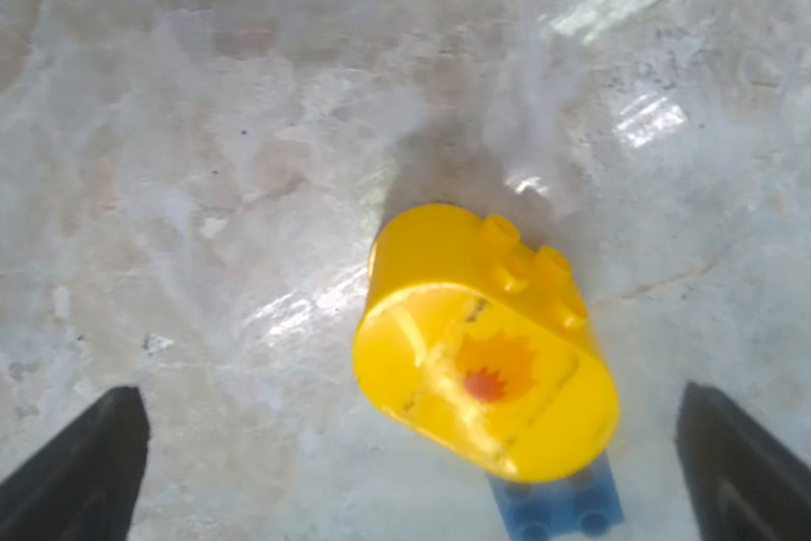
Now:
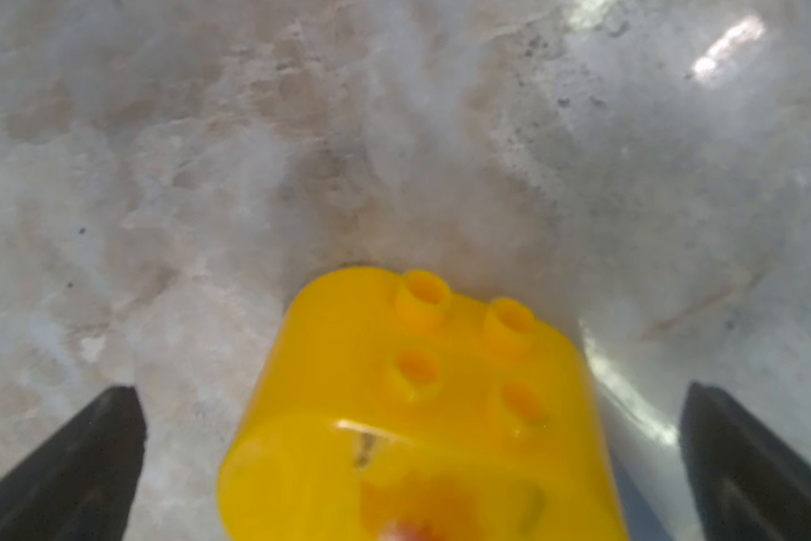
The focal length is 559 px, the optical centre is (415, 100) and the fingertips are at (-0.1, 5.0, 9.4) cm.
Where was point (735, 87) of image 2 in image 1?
[727, 139]
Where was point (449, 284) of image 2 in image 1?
[517, 228]
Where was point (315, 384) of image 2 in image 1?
[437, 267]
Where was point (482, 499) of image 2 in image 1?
[540, 357]
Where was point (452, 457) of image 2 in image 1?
[530, 326]
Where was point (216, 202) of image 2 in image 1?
[358, 135]
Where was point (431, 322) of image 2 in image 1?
[509, 248]
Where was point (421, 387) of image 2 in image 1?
[517, 280]
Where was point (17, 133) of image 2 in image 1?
[222, 47]
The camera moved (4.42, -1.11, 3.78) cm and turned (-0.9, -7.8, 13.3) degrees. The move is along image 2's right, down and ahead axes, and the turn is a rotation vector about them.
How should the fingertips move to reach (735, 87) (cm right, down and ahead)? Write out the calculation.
In image 1: (727, 139)
Lens distortion: small
Without the rotation = (727, 139) rotated by (0.9, 7.8, -13.3) degrees = (835, 45)
Shift in x = 835 - 735 = 100 px
Pixels from centre = 835 - 415 = 420 px
Depth = (focal length * move right - pixels from centre * move ahead) / shift = (559 * 4.42 - 420 * 3.78) / 100 = (2470.78 - 1587.6) / 100 = 883.18 / 100 = 8.8 cm
Right of the camera = (x - centre x) * depth / focal length = (735 - 415) * 8.8 / 559 = 5.0 cm
Down from the camera = (y - centre y) * depth / focal length = (87 - 100) * 8.8 / 559 = -0.2 cm
From the fingertips = (right, down, depth) - fingertips = (5.0, -0.2, 8.8) - (-0.1, 5.0, 9.4) = (5.1, -5.2, -0.6) cm
Is that point where the fingertips would close? no
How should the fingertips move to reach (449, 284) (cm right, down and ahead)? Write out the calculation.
In image 1: (517, 228)
Lens distortion: small
Without the rotation = (517, 228) rotated by (0.9, 7.8, -13.3) degrees = (624, 187)
Shift in x = 624 - 449 = 175 px
Pixels from centre = 624 - 415 = 209 px
Depth = (focal length * move right - pixels from centre * move ahead) / shift = (559 * 4.42 - 209 * 3.78) / 175 = (2470.78 - 790.02) / 175 = 1680.76 / 175 = 9.6 cm
Right of the camera ≈ 0.6 cm
Down from the camera ≈ 3.0 cm
From the fingertips = (right, down, depth) - fingertips = (0.6, 3.0, 9.6) - (-0.1, 5.0, 9.4) = (0.7, -2.0, 0.2) cm
Is that point where the fingertips would close? maybe
